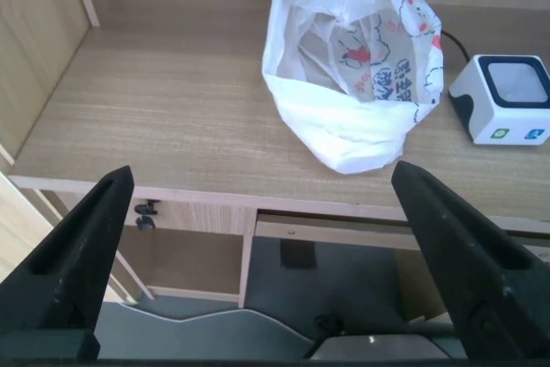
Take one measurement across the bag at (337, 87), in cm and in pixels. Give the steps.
Real span ≈ 21.6 cm
Opposite edges: (268, 87), (442, 87)
Span in the image = 442 - 268 = 174 px
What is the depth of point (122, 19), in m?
0.605
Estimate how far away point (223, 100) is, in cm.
49.4
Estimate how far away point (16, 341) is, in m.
0.064
